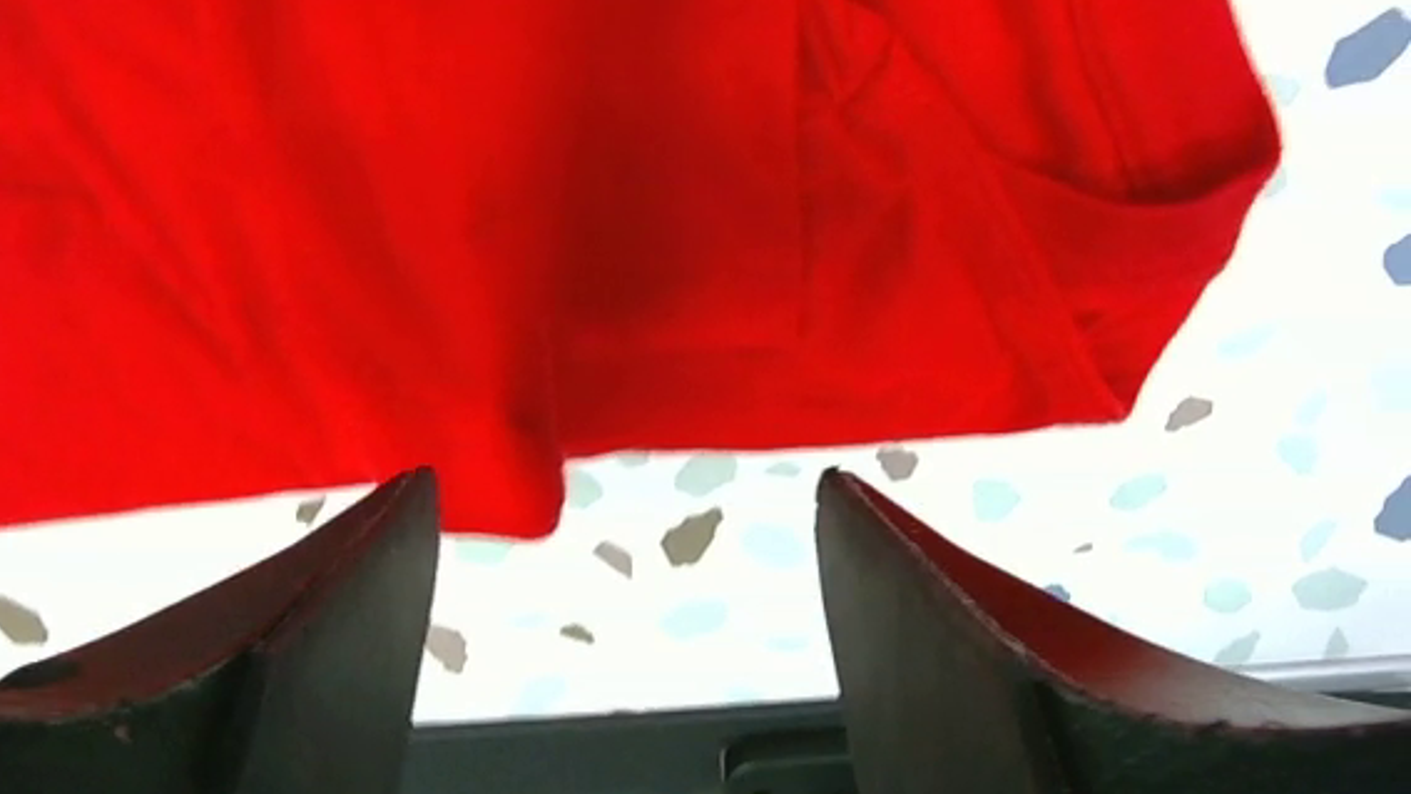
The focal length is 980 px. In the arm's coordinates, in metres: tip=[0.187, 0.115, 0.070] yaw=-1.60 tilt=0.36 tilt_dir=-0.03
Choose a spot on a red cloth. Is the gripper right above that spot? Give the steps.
Red cloth: pixel (302, 125)
Going straight down, the gripper lands at: (628, 331)
Offset right in the picture: about -0.059 m
Offset up in the picture: about 0.042 m
Picture right, in the arm's axes = (cos(yaw), sin(yaw)) = (cos(-1.60), sin(-1.60)) = (-0.029, -1.000)
Picture up, in the arm's axes = (-sin(yaw), cos(yaw)) = (1.000, -0.029)
Move = offset right * picture right + offset up * picture up = -0.059 * (-0.029, -1.000) + 0.042 * (1.000, -0.029) = (0.044, 0.058) m
New position = tip + move = (0.187, 0.115) + (0.044, 0.058) = (0.231, 0.173) m
Distance to move = sqrt(0.044^2 + 0.058^2) = 0.073 m
Lined up (within 0.02 m)? 0.073 >= 0.02, so no
